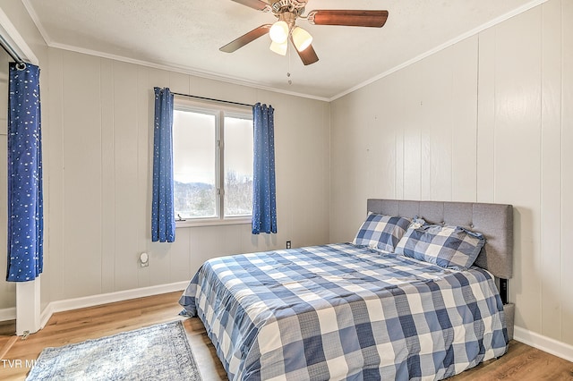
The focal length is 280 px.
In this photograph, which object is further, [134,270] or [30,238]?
[134,270]

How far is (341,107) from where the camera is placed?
4.09 metres

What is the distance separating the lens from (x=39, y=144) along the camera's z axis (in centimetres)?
232

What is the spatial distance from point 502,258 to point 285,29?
2.32m

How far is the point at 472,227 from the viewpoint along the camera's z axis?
7.93 feet

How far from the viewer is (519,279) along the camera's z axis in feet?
7.25

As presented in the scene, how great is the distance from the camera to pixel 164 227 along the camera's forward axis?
304 cm

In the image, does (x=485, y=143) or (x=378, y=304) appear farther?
(x=485, y=143)

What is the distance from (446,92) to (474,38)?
468 mm

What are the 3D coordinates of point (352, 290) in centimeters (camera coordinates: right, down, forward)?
(41, 62, 175)

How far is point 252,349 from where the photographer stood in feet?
4.50

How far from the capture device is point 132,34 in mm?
2543

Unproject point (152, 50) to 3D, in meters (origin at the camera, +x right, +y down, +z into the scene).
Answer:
(-1.34, -1.40, 2.83)

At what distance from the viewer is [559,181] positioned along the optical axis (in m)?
1.99

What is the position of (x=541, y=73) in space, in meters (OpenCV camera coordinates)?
(1.88, -0.86, 2.08)

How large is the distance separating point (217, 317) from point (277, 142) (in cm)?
253

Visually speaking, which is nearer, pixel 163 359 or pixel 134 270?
pixel 163 359

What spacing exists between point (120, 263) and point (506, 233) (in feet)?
11.8

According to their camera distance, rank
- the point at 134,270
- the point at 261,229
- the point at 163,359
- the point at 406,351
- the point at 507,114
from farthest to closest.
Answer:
1. the point at 261,229
2. the point at 134,270
3. the point at 507,114
4. the point at 163,359
5. the point at 406,351

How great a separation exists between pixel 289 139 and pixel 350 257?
78.6 inches

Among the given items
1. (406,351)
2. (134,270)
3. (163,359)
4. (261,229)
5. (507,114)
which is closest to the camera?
(406,351)

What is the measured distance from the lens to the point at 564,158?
1965mm

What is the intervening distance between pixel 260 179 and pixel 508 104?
258 centimetres
